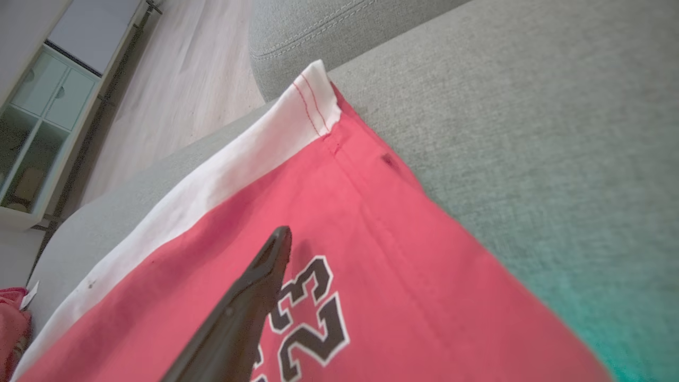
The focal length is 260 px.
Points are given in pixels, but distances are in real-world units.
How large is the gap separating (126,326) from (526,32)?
0.23 m

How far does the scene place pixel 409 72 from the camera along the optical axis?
0.425 feet

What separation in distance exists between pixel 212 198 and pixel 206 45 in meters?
1.56

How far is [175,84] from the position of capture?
1.33m

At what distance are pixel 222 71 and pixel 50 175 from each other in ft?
4.10

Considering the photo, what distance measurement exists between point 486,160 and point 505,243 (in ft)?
0.10

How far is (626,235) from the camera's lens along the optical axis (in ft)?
0.21

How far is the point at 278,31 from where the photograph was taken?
287mm

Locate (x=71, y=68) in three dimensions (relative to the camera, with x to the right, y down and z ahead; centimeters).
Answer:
(-164.5, -88.2, 150.9)

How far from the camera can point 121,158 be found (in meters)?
1.39

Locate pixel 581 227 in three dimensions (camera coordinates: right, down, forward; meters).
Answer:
(0.069, 0.004, 0.072)

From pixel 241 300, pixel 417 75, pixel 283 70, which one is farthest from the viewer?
pixel 283 70

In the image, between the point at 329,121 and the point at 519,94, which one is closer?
the point at 519,94

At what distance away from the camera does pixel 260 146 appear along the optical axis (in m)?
0.13

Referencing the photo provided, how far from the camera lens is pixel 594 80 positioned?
84 mm

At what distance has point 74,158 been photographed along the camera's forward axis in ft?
5.42

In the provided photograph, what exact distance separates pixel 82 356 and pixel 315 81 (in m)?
0.19

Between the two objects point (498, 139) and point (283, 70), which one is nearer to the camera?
point (498, 139)

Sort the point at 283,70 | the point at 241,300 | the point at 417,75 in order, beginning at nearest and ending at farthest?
the point at 241,300, the point at 417,75, the point at 283,70

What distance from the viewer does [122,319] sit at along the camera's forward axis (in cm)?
13.1

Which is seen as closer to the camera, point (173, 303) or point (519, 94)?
point (519, 94)

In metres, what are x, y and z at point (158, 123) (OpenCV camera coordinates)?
(-0.898, -0.439, 1.275)

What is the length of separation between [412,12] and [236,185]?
0.24 meters
